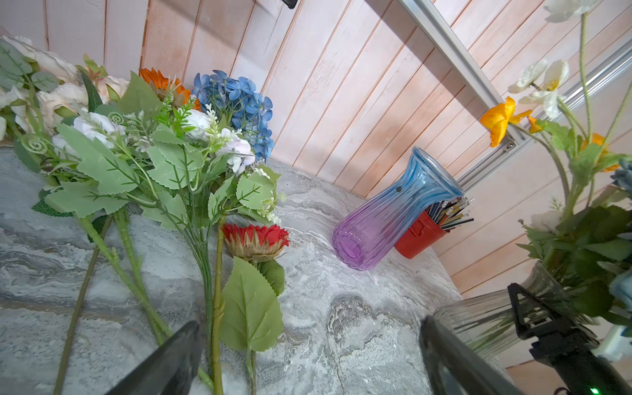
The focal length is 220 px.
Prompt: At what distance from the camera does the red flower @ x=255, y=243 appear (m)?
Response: Estimated at 0.266 meters.

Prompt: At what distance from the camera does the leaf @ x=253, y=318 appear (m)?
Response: Estimated at 0.242 meters.

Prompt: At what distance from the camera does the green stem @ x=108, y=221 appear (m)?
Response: Estimated at 0.229 meters.

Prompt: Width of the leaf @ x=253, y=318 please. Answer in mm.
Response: I'd estimate 60 millimeters.

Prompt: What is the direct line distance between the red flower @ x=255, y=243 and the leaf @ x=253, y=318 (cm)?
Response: Looks like 7.7 centimeters.

